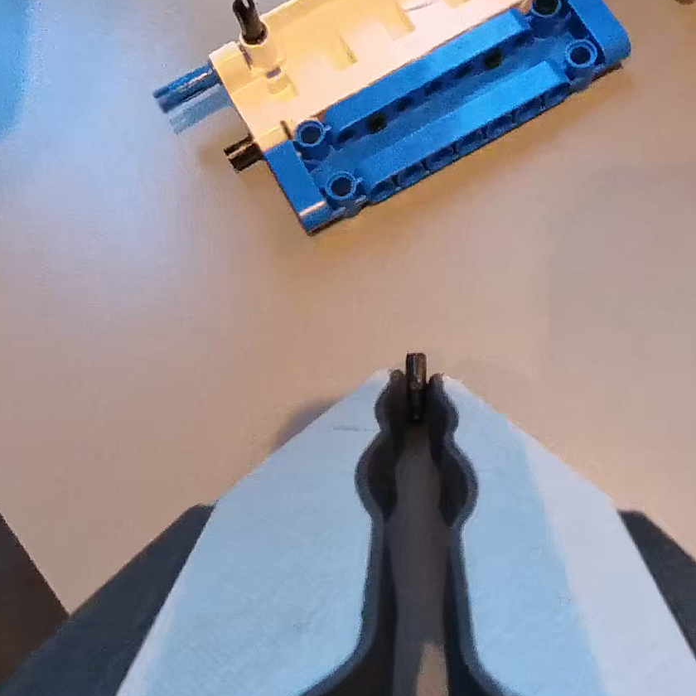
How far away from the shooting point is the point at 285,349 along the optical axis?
0.538 feet

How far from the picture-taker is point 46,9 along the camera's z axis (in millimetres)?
204

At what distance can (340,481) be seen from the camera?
99 millimetres

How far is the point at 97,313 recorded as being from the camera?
175mm

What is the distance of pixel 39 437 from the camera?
168 mm

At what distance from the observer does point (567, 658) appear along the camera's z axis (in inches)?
2.63

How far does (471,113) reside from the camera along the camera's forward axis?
0.539ft

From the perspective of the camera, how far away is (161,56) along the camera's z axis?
0.194 meters

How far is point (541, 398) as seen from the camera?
0.150 meters
